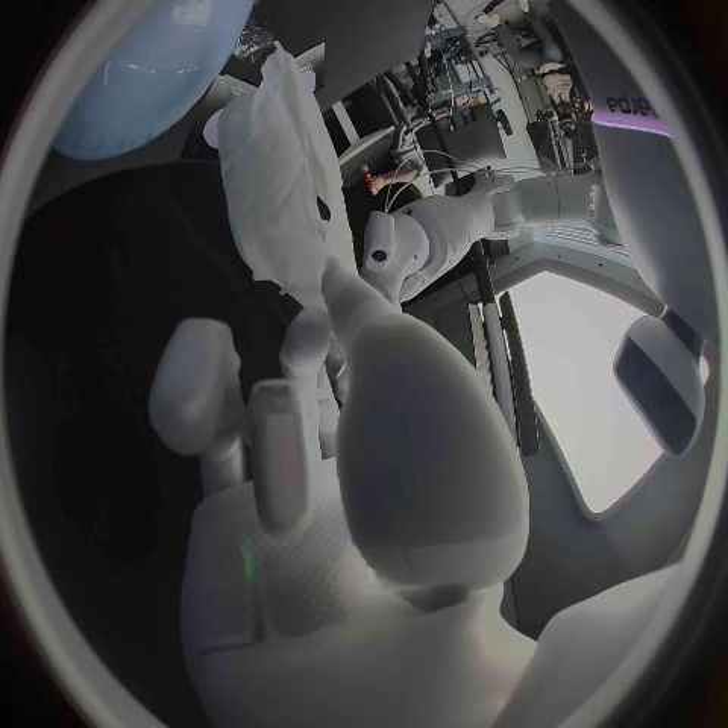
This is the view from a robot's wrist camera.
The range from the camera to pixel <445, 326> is 2044 millimetres.
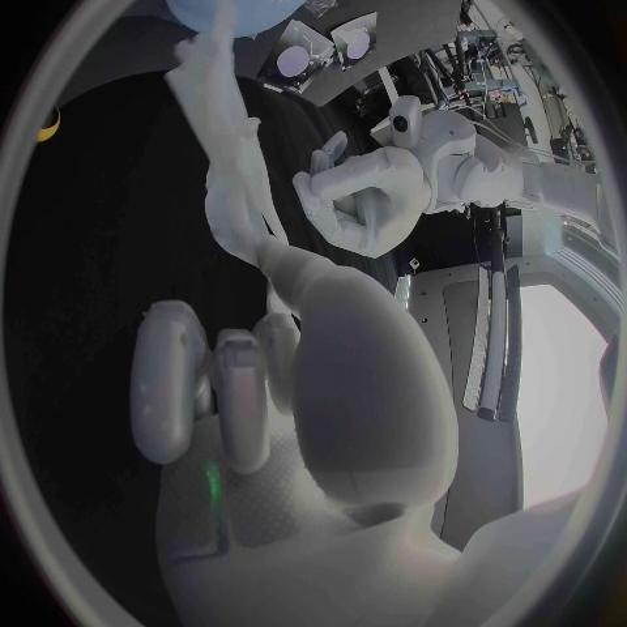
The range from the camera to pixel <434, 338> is 1404 millimetres.
